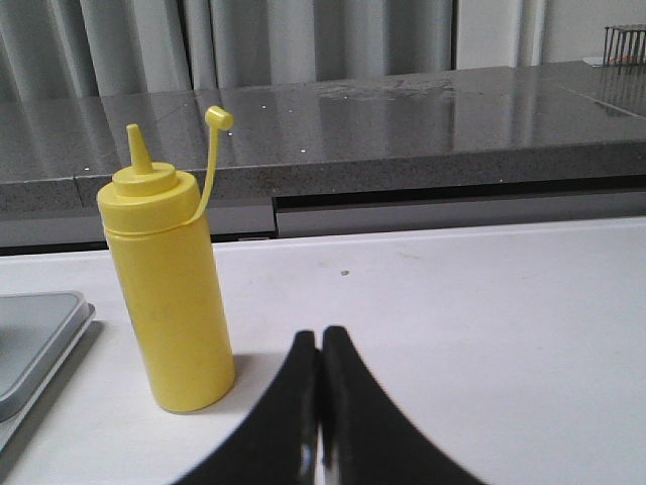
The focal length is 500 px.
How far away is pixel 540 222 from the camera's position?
59.7cm

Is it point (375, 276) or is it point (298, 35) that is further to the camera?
point (298, 35)

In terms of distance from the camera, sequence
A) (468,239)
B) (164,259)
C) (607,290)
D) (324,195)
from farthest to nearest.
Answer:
(324,195), (468,239), (607,290), (164,259)

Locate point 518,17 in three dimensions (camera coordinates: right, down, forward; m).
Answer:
(0.403, -0.433, 1.019)

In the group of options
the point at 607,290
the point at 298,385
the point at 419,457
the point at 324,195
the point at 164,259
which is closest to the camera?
the point at 419,457

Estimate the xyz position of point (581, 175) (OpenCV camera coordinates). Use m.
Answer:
(0.290, -0.062, 0.555)

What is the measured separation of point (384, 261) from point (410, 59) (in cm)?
72.8

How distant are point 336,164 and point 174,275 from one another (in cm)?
29.0

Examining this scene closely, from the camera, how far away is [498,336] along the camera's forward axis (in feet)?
1.344

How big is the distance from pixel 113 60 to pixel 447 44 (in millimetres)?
742

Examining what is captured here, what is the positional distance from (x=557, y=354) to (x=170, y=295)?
11.48 inches

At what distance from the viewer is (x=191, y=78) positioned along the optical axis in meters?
1.144

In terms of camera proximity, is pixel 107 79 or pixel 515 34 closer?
pixel 515 34

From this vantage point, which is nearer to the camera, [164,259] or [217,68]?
[164,259]

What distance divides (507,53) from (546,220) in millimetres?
601

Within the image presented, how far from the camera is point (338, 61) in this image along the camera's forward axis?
1157 millimetres

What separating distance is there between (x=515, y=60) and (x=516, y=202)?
1.964 ft

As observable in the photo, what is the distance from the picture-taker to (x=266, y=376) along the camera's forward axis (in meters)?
0.390

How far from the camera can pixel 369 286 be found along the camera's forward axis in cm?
49.6

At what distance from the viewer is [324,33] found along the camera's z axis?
1.108m

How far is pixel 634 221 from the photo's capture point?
1.884 feet

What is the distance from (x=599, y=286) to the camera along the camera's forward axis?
18.28 inches

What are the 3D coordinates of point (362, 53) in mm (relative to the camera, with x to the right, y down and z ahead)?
(98, -403, 1131)
